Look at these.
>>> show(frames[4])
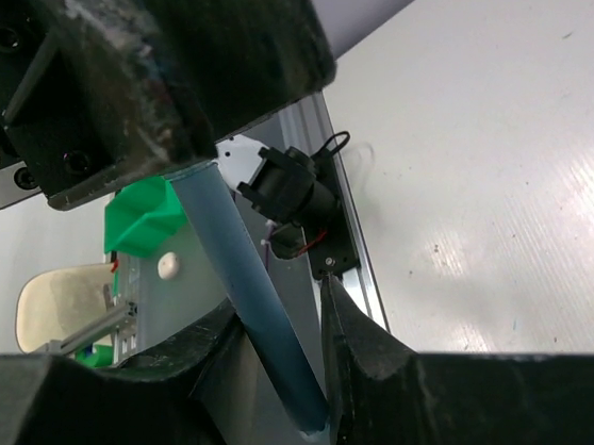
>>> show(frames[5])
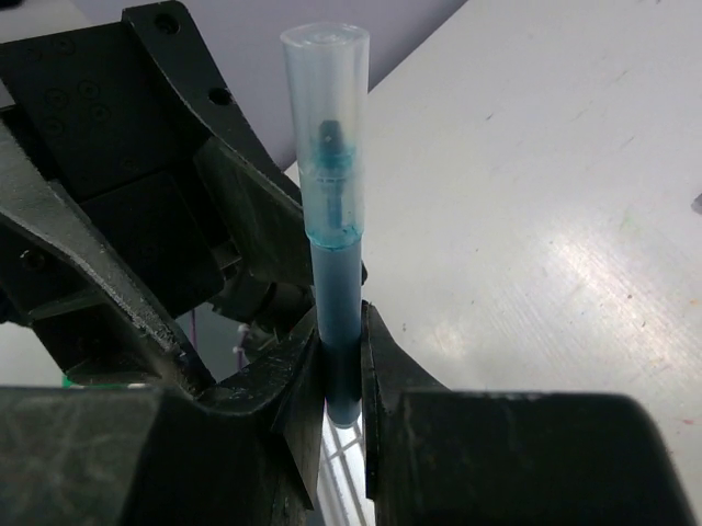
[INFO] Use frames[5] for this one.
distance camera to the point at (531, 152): 0.48 m.
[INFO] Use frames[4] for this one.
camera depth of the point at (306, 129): 0.70 m.
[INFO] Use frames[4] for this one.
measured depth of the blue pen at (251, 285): 0.10 m.
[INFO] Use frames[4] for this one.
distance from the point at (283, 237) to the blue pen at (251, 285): 0.53 m.
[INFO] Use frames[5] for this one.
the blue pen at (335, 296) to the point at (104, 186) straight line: 0.10 m.
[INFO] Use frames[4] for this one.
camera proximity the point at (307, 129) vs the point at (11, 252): The point at (307, 129).
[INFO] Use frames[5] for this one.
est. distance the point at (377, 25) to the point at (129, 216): 0.63 m.
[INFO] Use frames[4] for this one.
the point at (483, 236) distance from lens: 0.45 m.
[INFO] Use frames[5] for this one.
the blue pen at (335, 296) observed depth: 0.10 m.
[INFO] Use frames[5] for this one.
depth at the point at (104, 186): 0.14 m.
